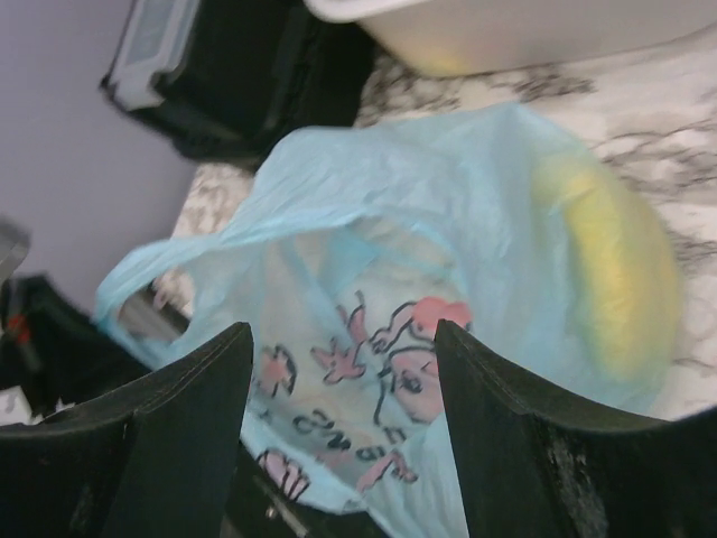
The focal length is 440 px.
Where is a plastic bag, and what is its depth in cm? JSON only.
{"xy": [482, 221], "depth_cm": 24.6}
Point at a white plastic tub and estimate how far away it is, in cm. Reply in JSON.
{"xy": [444, 38], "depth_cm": 36.0}
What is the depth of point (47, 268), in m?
0.654
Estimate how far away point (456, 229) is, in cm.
24.4
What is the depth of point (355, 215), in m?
0.245
